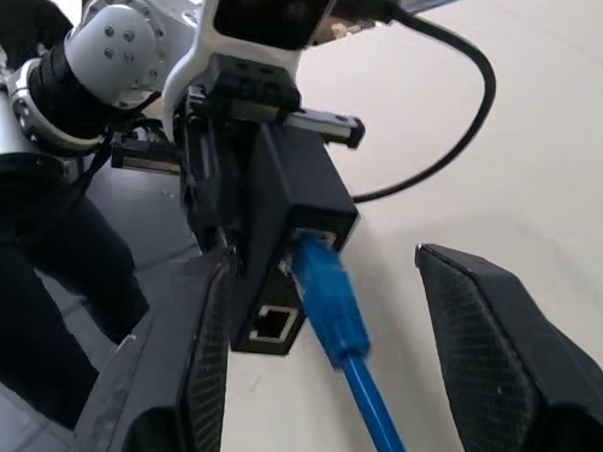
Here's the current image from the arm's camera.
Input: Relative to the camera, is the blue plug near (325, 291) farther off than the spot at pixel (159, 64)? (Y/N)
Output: N.
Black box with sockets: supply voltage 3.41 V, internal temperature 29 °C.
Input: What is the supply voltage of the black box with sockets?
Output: 3.41 V
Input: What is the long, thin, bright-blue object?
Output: It is a network cable with a plug on its end.
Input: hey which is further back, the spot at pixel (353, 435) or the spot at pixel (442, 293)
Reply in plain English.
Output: Of the pair the spot at pixel (353, 435) and the spot at pixel (442, 293), the one farther out is the spot at pixel (353, 435).
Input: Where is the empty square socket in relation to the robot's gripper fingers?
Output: The empty socket is between the two gripper fingers, closer to the left one.
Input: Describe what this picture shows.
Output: A robot's wrist camera looks past two black gripper fingers at a blue cable plugged into a black box with an empty socket, held by another robot arm's gripper above a pale surface.
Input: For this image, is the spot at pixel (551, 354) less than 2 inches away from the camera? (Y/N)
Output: N.
